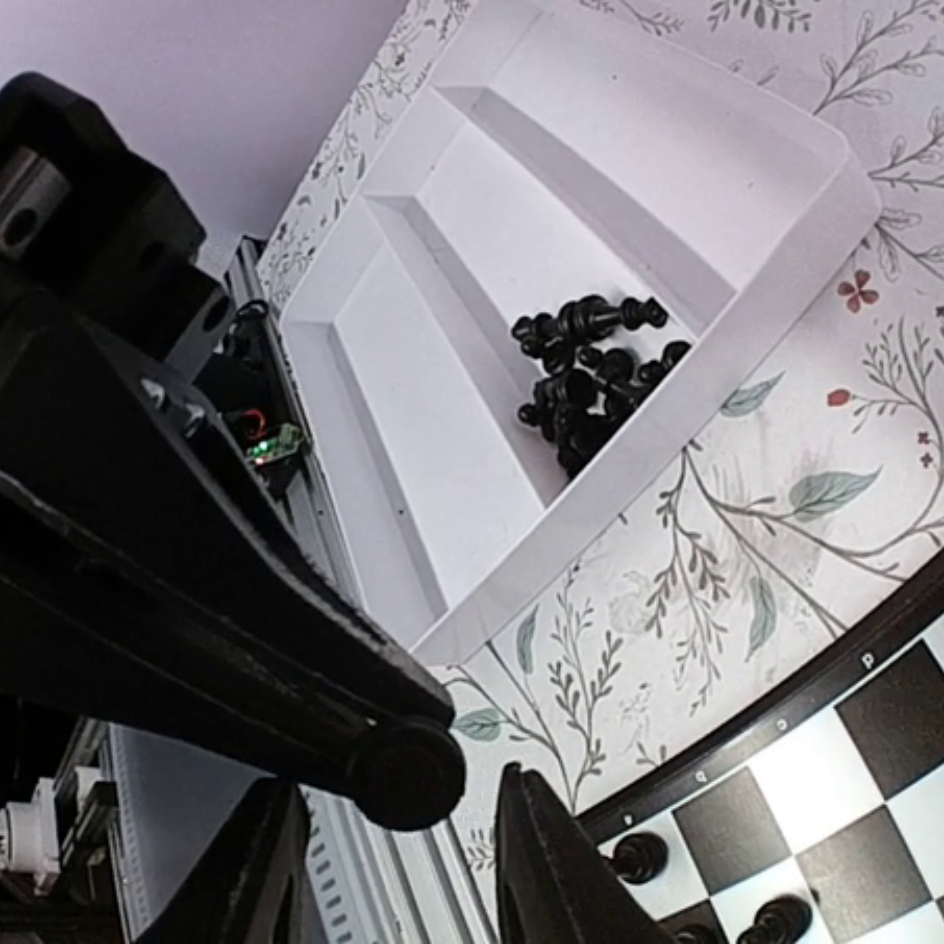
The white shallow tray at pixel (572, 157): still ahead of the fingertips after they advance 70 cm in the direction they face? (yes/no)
No.
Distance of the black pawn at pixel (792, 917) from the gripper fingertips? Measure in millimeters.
Approximately 144 mm.
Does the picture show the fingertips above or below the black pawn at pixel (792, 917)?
Above.
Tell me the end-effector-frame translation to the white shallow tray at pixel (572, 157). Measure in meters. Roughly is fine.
0.09 m to the right, 0.08 m up, 0.28 m forward.
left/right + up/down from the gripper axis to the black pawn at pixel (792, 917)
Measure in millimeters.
110 mm to the right, 93 mm down.
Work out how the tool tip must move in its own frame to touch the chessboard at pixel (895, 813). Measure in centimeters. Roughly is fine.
13 cm to the right, 6 cm down, 2 cm forward.
